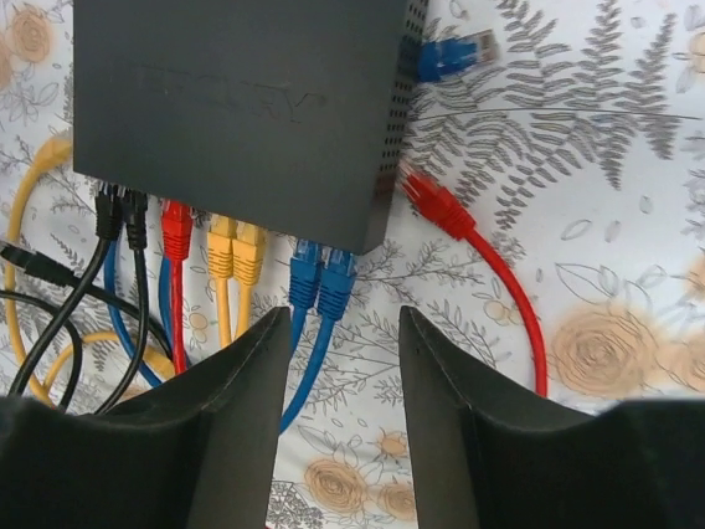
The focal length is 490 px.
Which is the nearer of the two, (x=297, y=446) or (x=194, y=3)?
(x=194, y=3)

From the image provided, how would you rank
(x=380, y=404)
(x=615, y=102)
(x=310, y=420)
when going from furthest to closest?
(x=310, y=420)
(x=380, y=404)
(x=615, y=102)

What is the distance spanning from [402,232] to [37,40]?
0.226 metres

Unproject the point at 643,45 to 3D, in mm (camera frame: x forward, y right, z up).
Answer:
(171, 103, 78)

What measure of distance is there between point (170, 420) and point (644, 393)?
21.3 centimetres

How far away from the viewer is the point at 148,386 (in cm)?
32.3

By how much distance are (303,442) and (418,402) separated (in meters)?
0.202

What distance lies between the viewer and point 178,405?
0.248 feet

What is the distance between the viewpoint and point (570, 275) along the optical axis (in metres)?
0.206

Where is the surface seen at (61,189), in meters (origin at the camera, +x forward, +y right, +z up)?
(0.291, -0.177, 0.046)

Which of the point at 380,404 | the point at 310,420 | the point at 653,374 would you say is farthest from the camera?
the point at 310,420

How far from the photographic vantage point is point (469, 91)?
19.5 centimetres

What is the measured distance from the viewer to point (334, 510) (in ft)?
0.987

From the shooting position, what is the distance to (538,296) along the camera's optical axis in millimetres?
213

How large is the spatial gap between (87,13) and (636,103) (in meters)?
0.230

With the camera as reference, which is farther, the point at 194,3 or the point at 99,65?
the point at 99,65

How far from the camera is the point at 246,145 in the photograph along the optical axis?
0.639 ft

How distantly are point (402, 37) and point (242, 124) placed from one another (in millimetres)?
71

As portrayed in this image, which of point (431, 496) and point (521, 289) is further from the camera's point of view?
point (521, 289)

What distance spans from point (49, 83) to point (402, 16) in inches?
8.56

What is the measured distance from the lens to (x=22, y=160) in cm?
29.5

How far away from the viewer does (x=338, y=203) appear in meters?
0.188

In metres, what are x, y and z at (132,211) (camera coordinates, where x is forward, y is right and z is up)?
(0.241, -0.110, 0.026)
